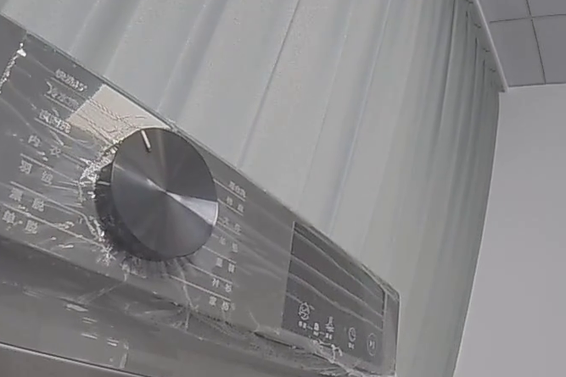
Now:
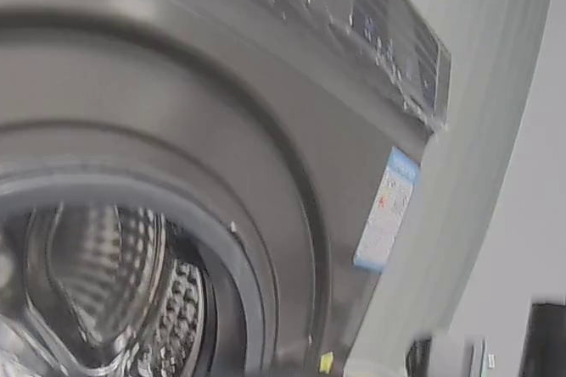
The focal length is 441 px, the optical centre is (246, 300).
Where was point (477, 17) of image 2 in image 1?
[427, 183]
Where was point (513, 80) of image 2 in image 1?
[466, 236]
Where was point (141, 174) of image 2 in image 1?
out of view
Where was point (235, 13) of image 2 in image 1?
[140, 356]
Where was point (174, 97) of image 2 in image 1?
out of view
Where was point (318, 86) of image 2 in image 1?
out of view
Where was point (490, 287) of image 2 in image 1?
out of view
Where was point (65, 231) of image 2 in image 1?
out of view
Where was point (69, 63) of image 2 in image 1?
out of view
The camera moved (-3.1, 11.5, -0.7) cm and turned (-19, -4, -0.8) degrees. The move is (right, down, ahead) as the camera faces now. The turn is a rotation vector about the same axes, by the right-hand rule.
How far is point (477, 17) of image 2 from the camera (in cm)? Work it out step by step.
In image 1: (427, 183)
Lens distortion: too large to triangulate
Depth ≈ 143.5 cm
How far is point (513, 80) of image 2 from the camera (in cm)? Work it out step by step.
In image 1: (466, 236)
Lens distortion: too large to triangulate
Depth ≈ 188.8 cm
